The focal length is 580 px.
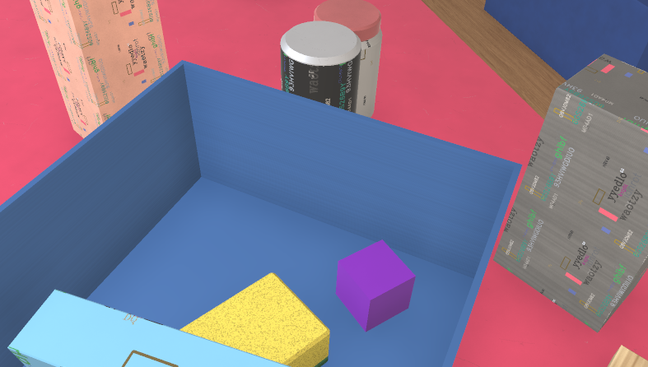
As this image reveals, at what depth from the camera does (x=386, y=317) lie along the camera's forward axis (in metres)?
0.416

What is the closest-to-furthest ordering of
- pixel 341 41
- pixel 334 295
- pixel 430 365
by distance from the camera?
1. pixel 430 365
2. pixel 334 295
3. pixel 341 41

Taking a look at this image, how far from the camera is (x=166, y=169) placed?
46.7 centimetres

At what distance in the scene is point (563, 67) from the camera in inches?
79.73

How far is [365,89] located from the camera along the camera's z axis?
554 mm

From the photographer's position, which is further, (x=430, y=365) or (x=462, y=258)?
(x=462, y=258)

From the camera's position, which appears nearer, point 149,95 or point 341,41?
point 149,95

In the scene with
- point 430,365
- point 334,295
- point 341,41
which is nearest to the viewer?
point 430,365

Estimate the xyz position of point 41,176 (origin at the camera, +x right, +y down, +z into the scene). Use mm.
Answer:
(-169, -4, 349)

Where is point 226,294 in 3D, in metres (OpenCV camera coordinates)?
(-0.073, 0.083, 0.432)

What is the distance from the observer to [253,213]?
0.492 m

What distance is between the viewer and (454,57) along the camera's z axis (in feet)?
2.261

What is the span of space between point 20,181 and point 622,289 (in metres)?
0.490

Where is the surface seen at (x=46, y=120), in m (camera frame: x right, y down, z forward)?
(-0.275, -0.062, 0.579)

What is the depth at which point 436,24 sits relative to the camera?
29.36 inches

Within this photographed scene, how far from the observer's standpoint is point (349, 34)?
1.569 feet

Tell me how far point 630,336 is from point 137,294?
1.180 ft

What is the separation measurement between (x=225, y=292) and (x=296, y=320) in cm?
8.1

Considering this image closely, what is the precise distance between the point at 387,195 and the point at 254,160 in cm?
11.5

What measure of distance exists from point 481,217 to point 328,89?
157mm

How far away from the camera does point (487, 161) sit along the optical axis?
375 mm

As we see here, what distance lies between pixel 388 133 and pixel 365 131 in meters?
0.017
